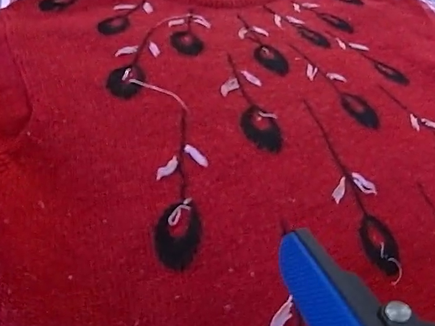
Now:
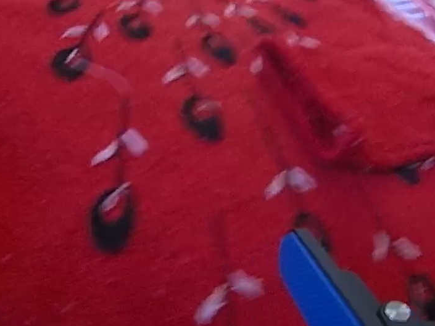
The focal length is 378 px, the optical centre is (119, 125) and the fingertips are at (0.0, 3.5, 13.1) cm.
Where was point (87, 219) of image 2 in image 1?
[150, 236]
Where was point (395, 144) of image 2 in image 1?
out of view
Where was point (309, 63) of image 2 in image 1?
[360, 68]
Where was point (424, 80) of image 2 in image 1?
out of view
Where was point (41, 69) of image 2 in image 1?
[95, 90]
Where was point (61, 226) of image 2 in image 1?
[124, 244]
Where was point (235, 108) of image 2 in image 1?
[292, 117]
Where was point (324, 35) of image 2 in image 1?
[371, 39]
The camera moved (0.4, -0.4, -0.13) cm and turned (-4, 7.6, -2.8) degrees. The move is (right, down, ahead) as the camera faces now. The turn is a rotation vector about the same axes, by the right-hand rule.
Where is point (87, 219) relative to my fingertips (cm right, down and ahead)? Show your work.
Same point in image 1: (150, 236)
Lens distortion: too large to triangulate
Depth by eye ≈ 14.5 cm
Right of the camera = (x − centre x) × depth ÷ focal length = (87 − 119) × 14.5 ÷ 378 = -1.2 cm
Down from the camera = (y − centre y) × depth ÷ focal length = (219 − 125) × 14.5 ÷ 378 = 3.6 cm
From the fingertips = (right, down, depth) − fingertips = (-1.2, 3.6, 14.5) − (0.0, 3.5, 13.1) = (-1.2, 0.1, 1.4) cm
Between the fingers? maybe
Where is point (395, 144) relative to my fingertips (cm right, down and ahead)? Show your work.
Same point in image 1: out of view, so can't triangulate
Depth by eye ≈ 16.8 cm
Right of the camera ≈ 15.3 cm
Down from the camera ≈ 1.1 cm
From the fingertips = (right, down, depth) − fingertips = (15.3, 1.1, 16.8) − (0.0, 3.5, 13.1) = (15.3, -2.4, 3.7) cm
Between the fingers? no
